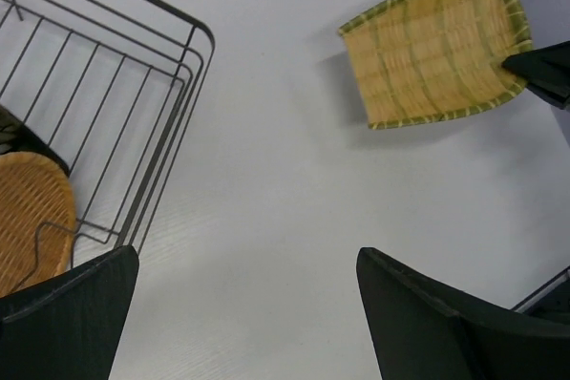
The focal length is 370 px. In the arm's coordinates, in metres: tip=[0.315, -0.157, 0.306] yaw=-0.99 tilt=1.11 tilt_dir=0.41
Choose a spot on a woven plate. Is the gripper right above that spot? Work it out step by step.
Woven plate: at (429, 50)
Where the gripper would land: (173, 274)
Error right in the picture ≈ 0.275 m
Error up in the picture ≈ 0.264 m
Picture right, in the arm's axes = (cos(yaw), sin(yaw)) = (cos(-0.99), sin(-0.99)) = (0.549, -0.836)
Picture up, in the arm's axes = (-sin(yaw), cos(yaw)) = (0.836, 0.549)
Move = error right × picture right + error up × picture up = 0.275 × (0.549, -0.836) + 0.264 × (0.836, 0.549) = (0.372, -0.085) m
Target = tip + move = (0.315, -0.157) + (0.372, -0.085) = (0.687, -0.242) m
Distance to move = √(0.372² + (-0.085)²) = 0.382 m
Lined up (within 0.02 m)? 0.382 ≥ 0.02, so no
